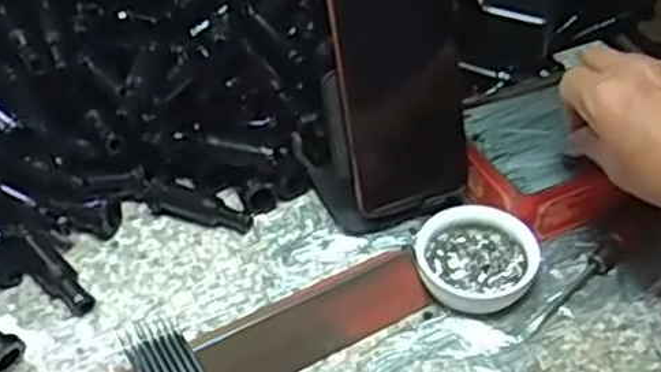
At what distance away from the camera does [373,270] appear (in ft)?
1.675

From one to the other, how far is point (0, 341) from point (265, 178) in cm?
18.1

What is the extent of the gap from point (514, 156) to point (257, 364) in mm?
216

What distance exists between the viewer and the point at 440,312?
50.3cm

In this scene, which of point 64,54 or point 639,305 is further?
point 64,54

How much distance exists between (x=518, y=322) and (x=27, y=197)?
308mm

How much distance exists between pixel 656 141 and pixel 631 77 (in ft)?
0.141

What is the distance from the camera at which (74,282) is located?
516 millimetres

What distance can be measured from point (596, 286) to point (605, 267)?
15 millimetres

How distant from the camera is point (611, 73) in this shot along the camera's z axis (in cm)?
46.6

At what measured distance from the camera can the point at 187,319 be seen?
1.667 ft

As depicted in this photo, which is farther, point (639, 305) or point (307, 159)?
point (307, 159)

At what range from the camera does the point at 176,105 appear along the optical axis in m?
0.576

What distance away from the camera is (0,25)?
588 millimetres

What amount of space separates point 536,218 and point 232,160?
200 mm

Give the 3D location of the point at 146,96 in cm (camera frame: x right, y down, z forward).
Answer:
(-11.4, -5.5, 56.3)

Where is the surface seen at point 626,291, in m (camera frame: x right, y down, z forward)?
(0.184, 0.066, 0.515)

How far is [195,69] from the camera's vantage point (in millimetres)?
588

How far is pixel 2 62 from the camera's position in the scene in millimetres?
587

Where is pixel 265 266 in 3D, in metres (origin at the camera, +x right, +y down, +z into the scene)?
(-0.039, 0.050, 0.537)
